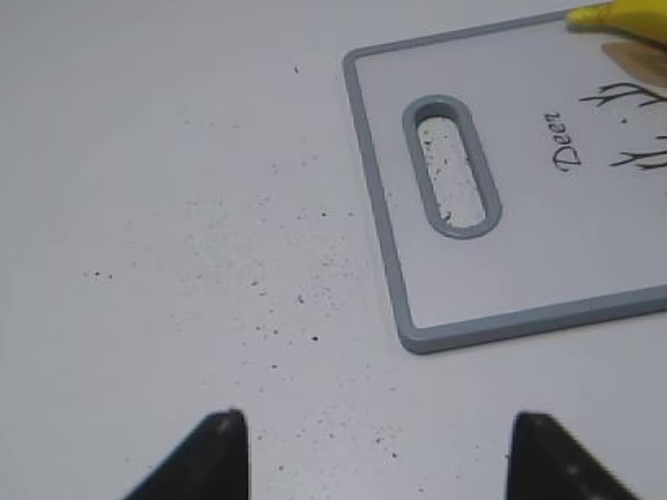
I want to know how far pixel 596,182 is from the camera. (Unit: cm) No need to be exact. It's about 43 cm away.
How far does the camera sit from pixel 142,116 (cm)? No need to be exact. Approximately 52 cm.
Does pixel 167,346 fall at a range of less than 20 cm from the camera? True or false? false
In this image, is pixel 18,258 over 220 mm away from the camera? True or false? true
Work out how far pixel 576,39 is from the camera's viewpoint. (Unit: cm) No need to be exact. It's about 50 cm away.
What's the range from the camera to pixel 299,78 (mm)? I'd say 522 mm.
